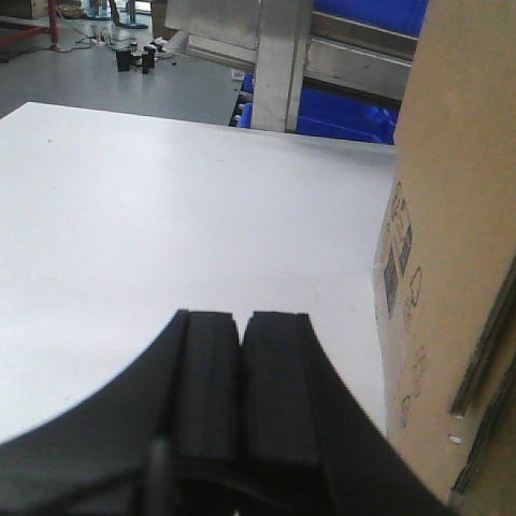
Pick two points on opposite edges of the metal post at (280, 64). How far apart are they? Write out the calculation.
Actual size ≈ 6.4 cm
Edge pixels: (256, 62), (303, 67)
Apparent size = √((303 - 256)² + (67 - 62)²) = 47 px
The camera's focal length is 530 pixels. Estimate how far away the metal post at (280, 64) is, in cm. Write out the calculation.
Depth = focal length × actual size / apparent size = 530 × 6.4 / 47 = 72.2 cm
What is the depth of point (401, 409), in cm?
26.9
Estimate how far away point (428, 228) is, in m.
0.246
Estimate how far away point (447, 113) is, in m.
0.234
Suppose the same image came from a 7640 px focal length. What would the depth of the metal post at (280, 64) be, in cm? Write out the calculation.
Depth = focal length × actual size / apparent size = 7640 × 6.4 / 47 = 1040.3 cm
